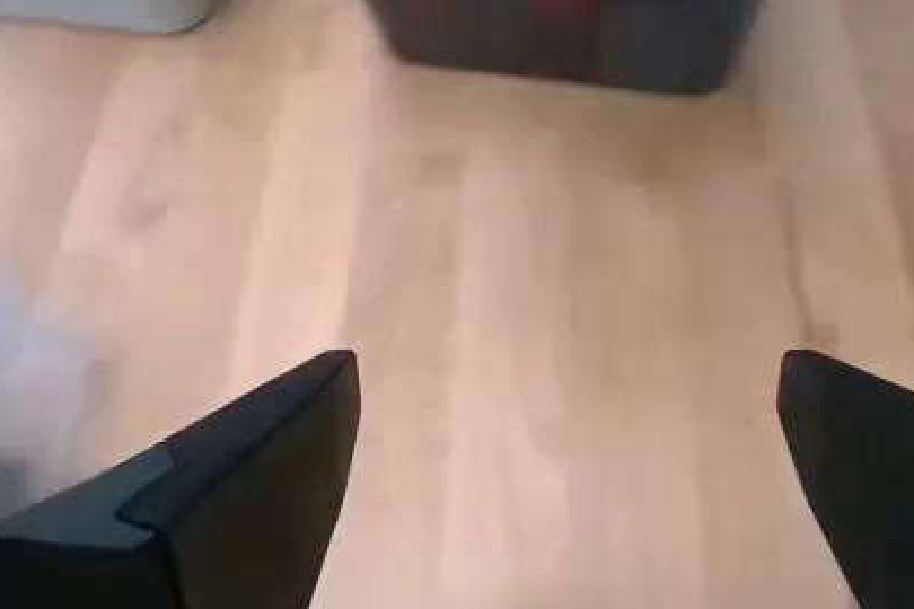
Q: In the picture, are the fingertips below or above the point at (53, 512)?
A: The fingertips appear above the point at (53, 512) in the picture.
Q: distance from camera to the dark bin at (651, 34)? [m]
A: The camera is 0.31 metres from the dark bin at (651, 34).
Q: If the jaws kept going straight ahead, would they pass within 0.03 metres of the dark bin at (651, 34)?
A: no
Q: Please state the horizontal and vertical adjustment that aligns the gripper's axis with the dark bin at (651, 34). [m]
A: The sideways and vertical offset from the gripper's axis to the dark bin at (651, 34) is 0.05 metres right and 0.04 metres up.
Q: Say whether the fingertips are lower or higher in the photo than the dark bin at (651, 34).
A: In the photo, the fingertips appear lower than the dark bin at (651, 34).
